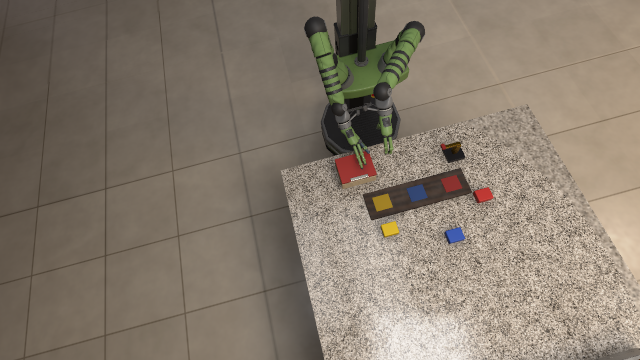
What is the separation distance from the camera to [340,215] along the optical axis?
171.4cm

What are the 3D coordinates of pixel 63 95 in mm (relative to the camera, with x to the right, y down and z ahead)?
(-2579, -850, 3435)

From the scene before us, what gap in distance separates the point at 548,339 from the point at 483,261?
38.3 cm

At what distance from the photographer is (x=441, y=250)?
1605mm

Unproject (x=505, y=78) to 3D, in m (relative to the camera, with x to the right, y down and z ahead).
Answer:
(1.670, -0.914, 3.076)

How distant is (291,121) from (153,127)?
51.20 inches

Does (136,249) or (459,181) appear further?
(136,249)

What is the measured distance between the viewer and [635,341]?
4.588 ft

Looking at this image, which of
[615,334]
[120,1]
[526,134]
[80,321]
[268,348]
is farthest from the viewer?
[120,1]

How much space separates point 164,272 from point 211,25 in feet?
8.435

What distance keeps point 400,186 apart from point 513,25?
263.8cm

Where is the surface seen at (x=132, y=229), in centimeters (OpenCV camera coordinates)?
(-153.8, 40.6, 280.2)

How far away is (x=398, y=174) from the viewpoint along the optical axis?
1774mm

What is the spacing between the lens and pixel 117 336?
8.146ft

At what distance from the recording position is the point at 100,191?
2.967 m

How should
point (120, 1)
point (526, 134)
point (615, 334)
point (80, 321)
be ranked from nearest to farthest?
1. point (615, 334)
2. point (526, 134)
3. point (80, 321)
4. point (120, 1)

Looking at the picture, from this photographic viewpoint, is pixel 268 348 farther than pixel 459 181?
Yes

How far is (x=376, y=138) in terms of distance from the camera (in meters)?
2.649

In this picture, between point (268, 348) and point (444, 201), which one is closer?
point (444, 201)

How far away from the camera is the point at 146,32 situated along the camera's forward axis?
3689 mm

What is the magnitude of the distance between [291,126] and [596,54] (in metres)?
2.838

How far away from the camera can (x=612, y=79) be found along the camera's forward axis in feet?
9.775

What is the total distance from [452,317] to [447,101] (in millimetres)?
2089
